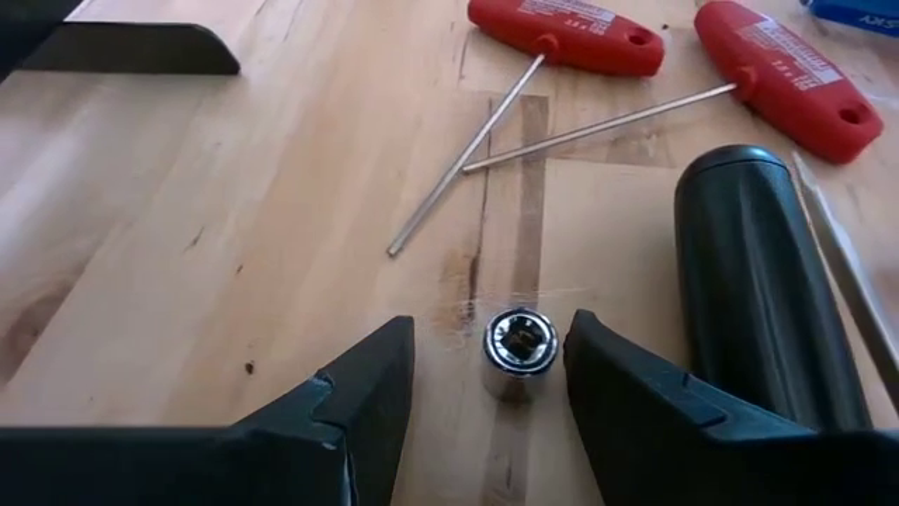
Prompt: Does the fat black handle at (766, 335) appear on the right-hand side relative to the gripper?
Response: yes

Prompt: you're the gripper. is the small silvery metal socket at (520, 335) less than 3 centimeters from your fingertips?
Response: yes

